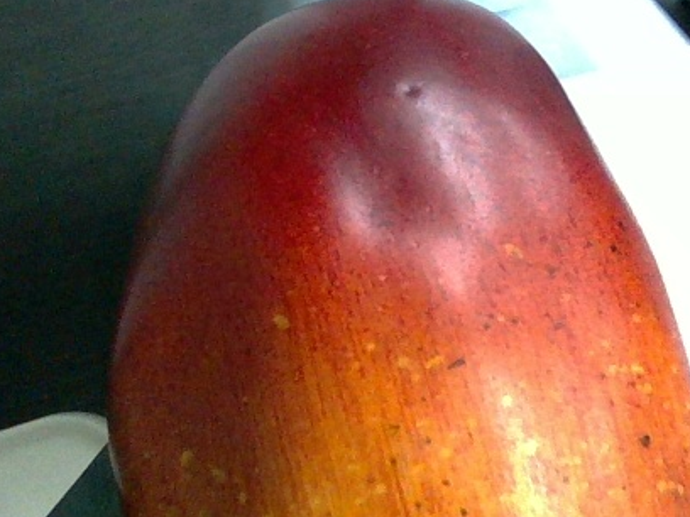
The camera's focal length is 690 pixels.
**Question:** please estimate depth for the spot at (193, 152)
Use meters. Digits only.
**Answer:** 0.074

**Question:** Which is the far one, the spot at (95, 120) or the spot at (139, 282)?
**Answer:** spot at (95, 120)

**Question:** How far away does the spot at (486, 149) sit from the point where this was shot? Use meters. Digits only.
**Answer:** 0.068

**Question:** How far does the camera sit from the spot at (257, 208)? Use meters. Digits only.
**Answer:** 0.066

**Question:** What's the camera's distance to the spot at (235, 320)? Use meters. Digits only.
**Answer:** 0.064

**Question:** Is the spot at (264, 335) more distant from the camera than 0.027 metres?
**Answer:** Yes

**Question:** Kindly provide the distance between the spot at (257, 208) and the spot at (95, 120). Use meters. Digits only.
**Answer:** 0.384

